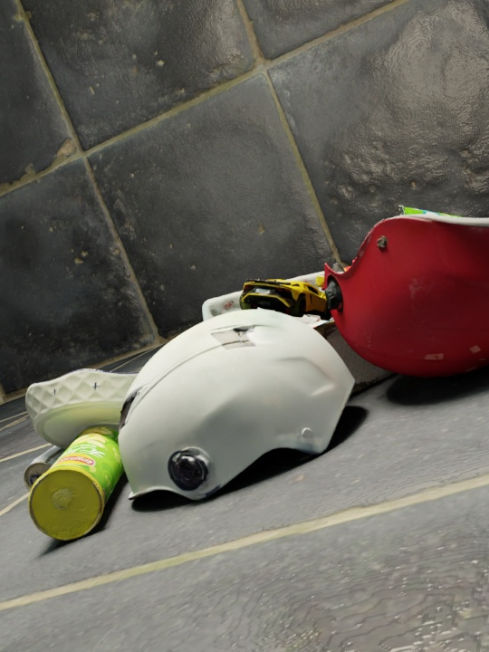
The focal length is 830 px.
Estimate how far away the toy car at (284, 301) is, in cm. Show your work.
Opposite edges: (241, 293), (326, 300)
Real size across the view ≈ 9.5 cm
Size in pixels = sqrt((326 - 241)^2 + (300 - 293)^2) = 85 px
Depth = focal length * real size / size in pixels = 830 * 9.5 / 85 = 92.8 cm
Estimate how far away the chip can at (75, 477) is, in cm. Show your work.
Opposite edges: (116, 433), (32, 520)
Real size across the view ≈ 13.0 cm
Size in pixels = sqrt((116 - 32)^2 + (520 - 433)^2) = 121 px
Depth = focal length * real size / size in pixels = 830 * 13.0 / 121 = 89.2 cm
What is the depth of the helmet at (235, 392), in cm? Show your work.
Opposite edges: (118, 451), (345, 363)
Real size across the view ≈ 24.7 cm
Size in pixels = sqrt((345 - 118)^2 + (451 - 363)^2) = 243 px
Depth = focal length * real size / size in pixels = 830 * 24.7 / 243 = 84.4 cm
